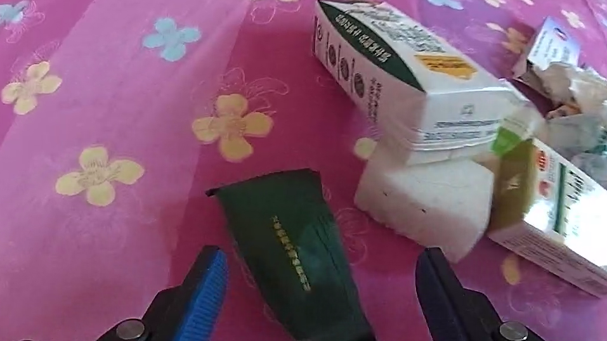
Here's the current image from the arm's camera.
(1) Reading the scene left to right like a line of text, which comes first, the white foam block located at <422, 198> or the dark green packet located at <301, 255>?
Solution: the dark green packet
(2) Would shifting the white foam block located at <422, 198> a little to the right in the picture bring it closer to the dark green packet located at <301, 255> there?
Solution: no
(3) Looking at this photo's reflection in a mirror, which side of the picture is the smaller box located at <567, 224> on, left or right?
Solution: left
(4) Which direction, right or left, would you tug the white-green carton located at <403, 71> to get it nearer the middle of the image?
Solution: left
